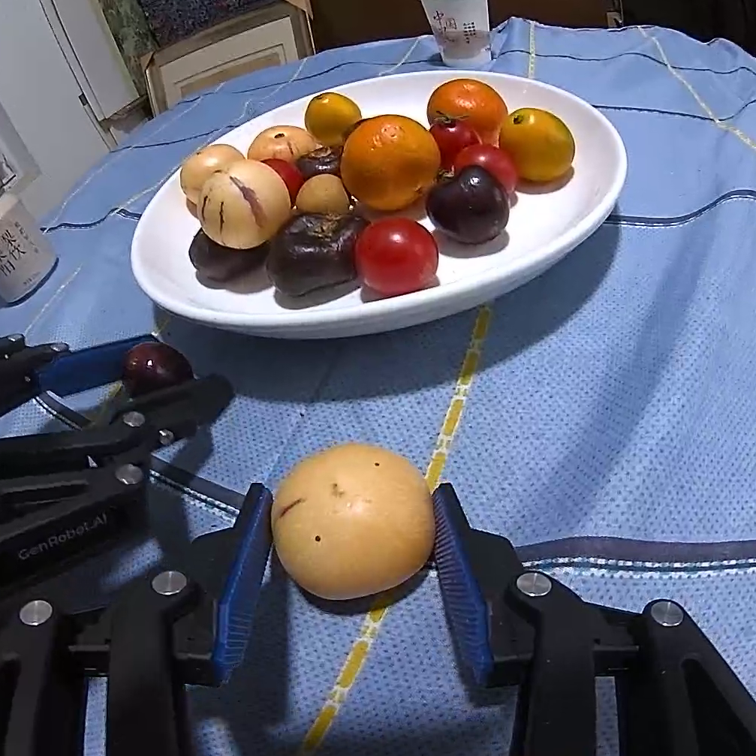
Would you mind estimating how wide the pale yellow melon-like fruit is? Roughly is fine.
~0.04m
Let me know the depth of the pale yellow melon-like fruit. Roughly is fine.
~0.10m
